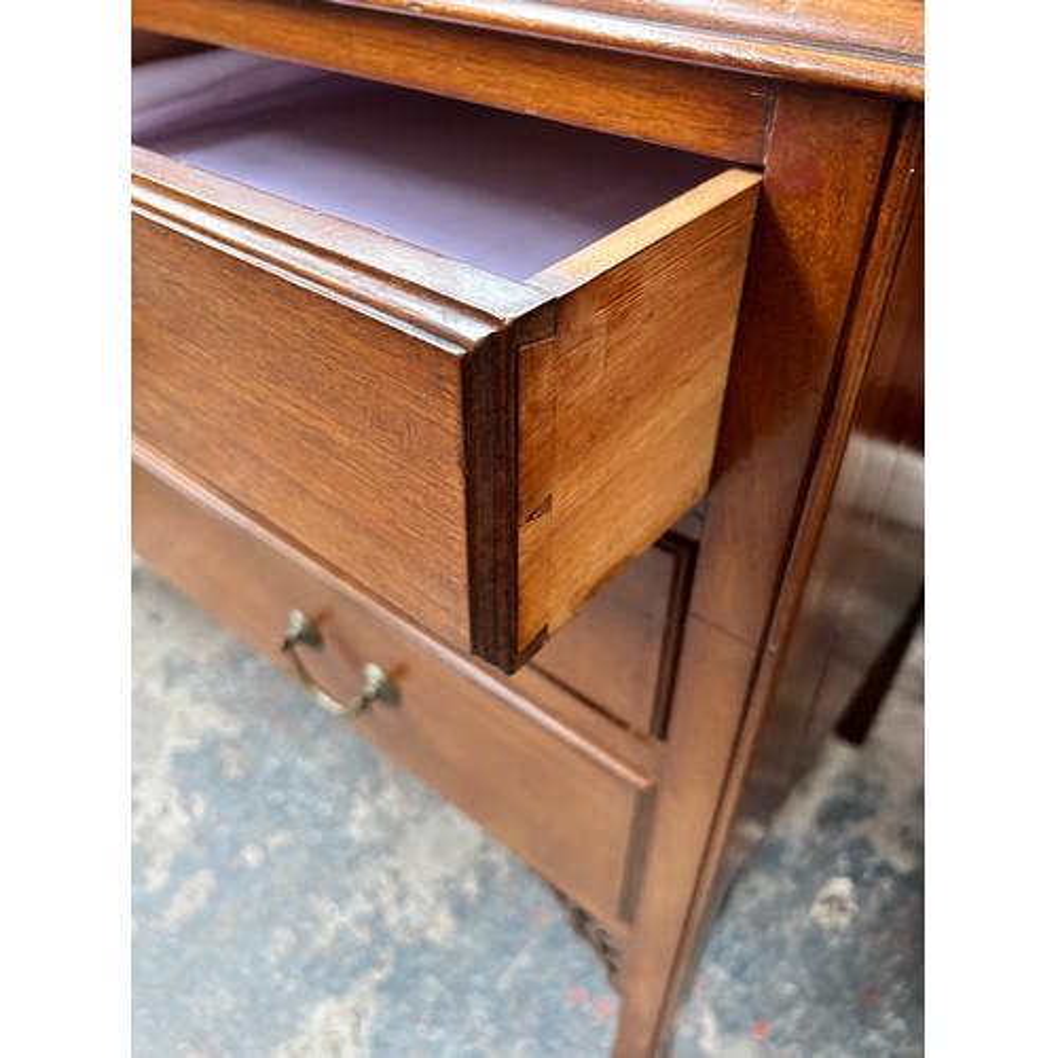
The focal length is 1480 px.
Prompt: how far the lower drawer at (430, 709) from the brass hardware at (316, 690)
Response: Approx. 64 millimetres

